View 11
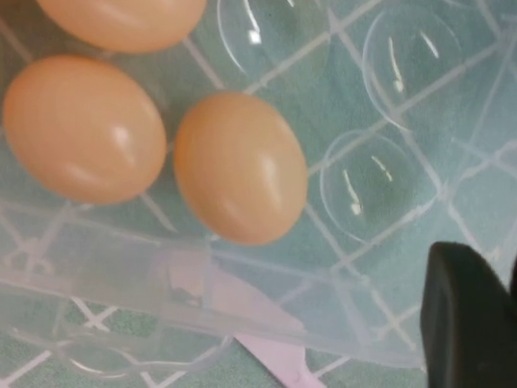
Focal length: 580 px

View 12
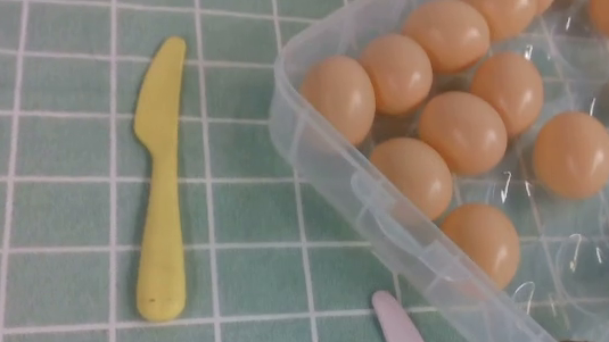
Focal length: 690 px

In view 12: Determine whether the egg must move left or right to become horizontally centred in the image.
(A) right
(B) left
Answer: (B)
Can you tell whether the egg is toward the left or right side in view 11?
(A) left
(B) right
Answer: (A)
